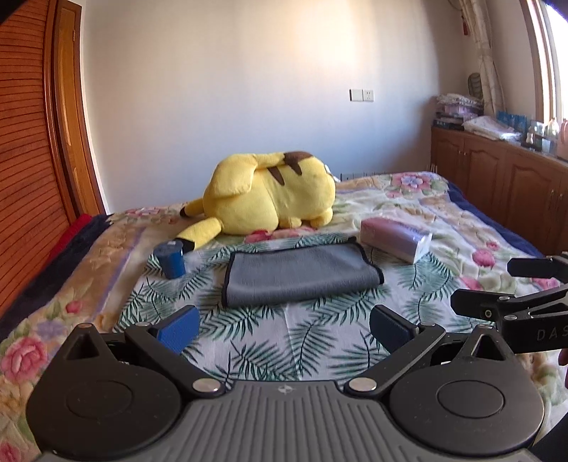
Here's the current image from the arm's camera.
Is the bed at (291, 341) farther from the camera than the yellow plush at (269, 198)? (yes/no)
no
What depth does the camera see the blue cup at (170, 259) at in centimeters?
51.6
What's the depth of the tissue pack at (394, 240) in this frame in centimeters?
54.8
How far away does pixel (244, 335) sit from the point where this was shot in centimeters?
39.5
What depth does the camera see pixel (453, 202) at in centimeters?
87.2
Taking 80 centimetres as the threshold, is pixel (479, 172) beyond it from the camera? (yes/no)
yes
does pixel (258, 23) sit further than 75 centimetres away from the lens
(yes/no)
yes
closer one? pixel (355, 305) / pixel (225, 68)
pixel (355, 305)
